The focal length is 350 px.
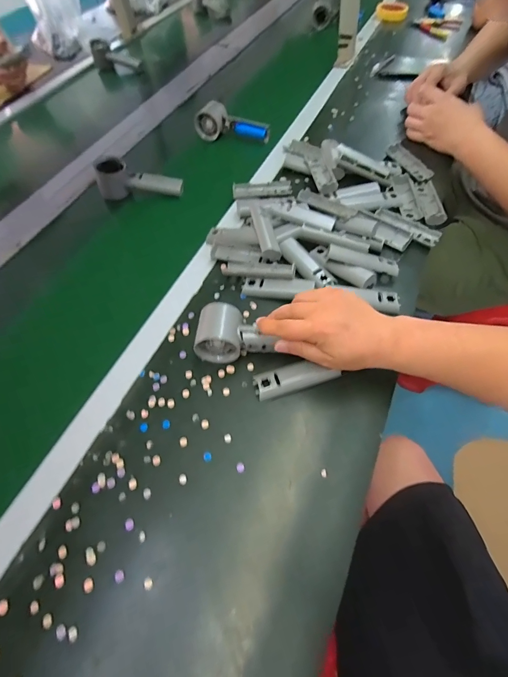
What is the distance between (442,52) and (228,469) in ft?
4.402

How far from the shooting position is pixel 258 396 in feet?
1.379

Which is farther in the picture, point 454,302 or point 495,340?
point 454,302

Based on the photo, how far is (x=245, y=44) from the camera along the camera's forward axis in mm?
1125

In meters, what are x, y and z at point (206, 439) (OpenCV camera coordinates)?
(-0.054, 0.117, 0.402)

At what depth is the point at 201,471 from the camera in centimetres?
38.4

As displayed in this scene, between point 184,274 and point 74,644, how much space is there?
1.456ft

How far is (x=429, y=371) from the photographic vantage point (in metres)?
0.384

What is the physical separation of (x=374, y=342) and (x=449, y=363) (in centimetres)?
8.4

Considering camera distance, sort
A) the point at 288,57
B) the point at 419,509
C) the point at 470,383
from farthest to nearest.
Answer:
1. the point at 288,57
2. the point at 419,509
3. the point at 470,383

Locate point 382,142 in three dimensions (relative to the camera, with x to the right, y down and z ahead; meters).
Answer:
(0.287, -0.440, 0.782)

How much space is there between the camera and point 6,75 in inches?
37.98

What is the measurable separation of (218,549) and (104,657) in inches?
4.86

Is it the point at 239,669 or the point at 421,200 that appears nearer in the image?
the point at 239,669

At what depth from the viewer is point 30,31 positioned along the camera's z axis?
1.185m

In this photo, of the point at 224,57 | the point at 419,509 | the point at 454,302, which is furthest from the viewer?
the point at 224,57

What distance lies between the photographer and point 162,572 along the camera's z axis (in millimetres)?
336

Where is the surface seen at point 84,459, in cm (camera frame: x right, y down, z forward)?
(-19.2, 13.6, 39.5)

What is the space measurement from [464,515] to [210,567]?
0.454m

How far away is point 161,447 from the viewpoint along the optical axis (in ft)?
1.307

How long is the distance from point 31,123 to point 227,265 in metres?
0.983

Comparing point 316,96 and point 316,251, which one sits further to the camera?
point 316,96

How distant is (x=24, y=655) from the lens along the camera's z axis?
305mm
